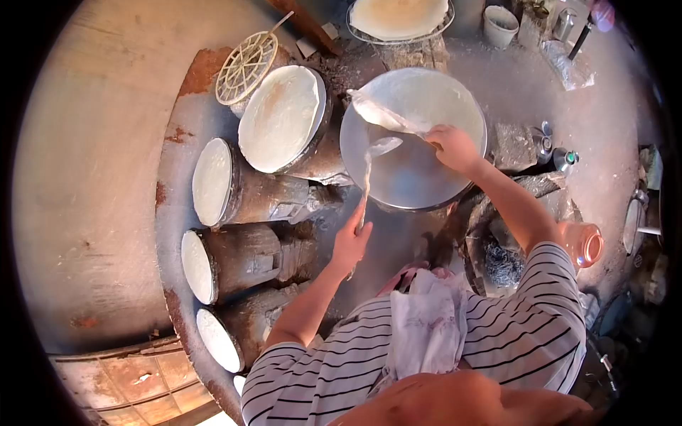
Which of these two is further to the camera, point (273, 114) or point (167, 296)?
point (167, 296)

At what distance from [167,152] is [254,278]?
2.808 ft

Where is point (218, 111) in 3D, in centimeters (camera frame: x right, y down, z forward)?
(-76.2, -57.0, 106.6)

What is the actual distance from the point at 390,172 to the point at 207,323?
1.103m

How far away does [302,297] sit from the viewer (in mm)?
389

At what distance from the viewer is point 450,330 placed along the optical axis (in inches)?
7.07

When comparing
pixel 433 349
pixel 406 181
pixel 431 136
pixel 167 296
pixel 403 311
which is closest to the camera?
pixel 433 349

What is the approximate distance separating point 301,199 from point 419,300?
950mm

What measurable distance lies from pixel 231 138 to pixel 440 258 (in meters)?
1.461

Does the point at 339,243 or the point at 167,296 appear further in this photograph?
the point at 167,296

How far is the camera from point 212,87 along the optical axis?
922 mm

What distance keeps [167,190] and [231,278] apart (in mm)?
621

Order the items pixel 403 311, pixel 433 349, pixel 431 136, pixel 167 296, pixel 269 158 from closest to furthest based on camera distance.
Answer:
1. pixel 433 349
2. pixel 403 311
3. pixel 431 136
4. pixel 269 158
5. pixel 167 296

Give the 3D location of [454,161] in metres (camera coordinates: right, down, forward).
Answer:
(0.211, -0.086, 0.379)

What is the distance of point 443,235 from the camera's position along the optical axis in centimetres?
120.4

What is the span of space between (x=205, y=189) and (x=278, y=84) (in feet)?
1.709

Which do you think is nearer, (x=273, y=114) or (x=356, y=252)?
(x=356, y=252)

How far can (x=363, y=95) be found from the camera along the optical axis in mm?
540

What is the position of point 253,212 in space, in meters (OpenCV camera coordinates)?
(-0.385, 0.025, 0.869)

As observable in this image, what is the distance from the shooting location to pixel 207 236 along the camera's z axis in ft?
2.846

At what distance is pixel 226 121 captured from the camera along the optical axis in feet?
3.721

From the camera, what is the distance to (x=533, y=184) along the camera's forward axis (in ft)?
1.457

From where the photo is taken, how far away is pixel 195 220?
3.657ft
